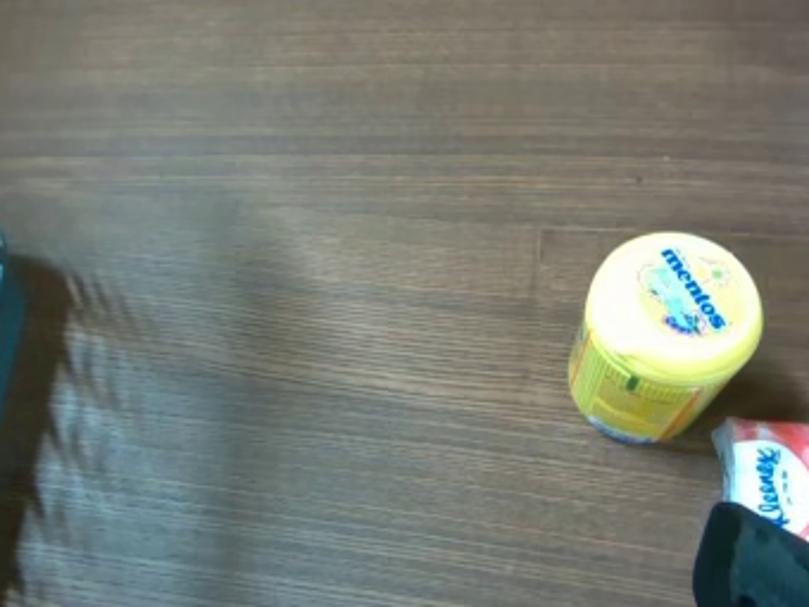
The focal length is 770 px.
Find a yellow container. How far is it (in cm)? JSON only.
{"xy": [669, 336], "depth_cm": 25.7}
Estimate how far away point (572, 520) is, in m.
0.325
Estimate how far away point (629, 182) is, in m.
0.397
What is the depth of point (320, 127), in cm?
45.1
